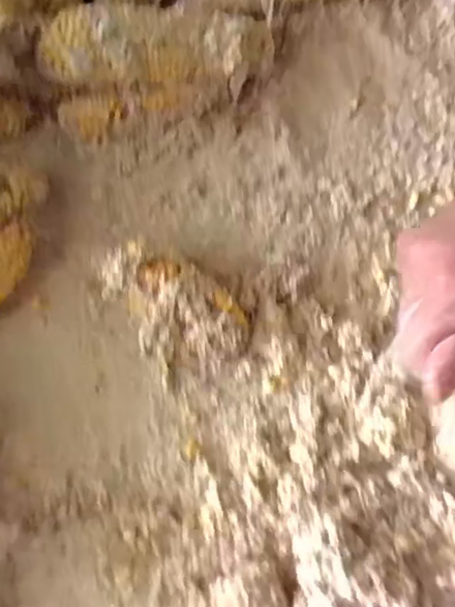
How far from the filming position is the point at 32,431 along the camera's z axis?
0.47 m

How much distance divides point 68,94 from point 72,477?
28.0 cm

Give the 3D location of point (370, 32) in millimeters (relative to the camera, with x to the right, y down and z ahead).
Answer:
(121, -229, 554)

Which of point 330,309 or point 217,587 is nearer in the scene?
point 217,587

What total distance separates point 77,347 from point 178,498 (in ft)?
0.42

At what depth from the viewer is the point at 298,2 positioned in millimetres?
547

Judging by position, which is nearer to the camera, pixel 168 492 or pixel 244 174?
pixel 168 492

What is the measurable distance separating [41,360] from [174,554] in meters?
0.16

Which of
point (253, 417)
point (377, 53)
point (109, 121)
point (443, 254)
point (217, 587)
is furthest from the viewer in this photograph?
point (377, 53)

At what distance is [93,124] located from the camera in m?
0.51

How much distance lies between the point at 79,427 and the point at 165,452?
0.07 meters

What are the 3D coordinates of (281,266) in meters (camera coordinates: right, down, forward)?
(0.039, -0.026, 0.472)

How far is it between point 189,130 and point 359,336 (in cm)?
20.8

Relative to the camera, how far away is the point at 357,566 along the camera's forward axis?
379 millimetres

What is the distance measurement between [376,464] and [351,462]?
19mm

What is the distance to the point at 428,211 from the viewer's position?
501mm

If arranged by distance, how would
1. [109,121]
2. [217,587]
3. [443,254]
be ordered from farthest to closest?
[109,121] > [217,587] > [443,254]

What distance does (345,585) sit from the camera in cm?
37.4

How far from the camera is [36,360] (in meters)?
0.48

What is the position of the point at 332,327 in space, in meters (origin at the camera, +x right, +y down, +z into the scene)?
(0.074, 0.017, 0.469)

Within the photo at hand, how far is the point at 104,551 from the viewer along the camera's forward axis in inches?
17.11

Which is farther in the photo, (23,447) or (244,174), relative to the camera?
(244,174)

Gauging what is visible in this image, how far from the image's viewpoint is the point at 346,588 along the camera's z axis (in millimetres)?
374
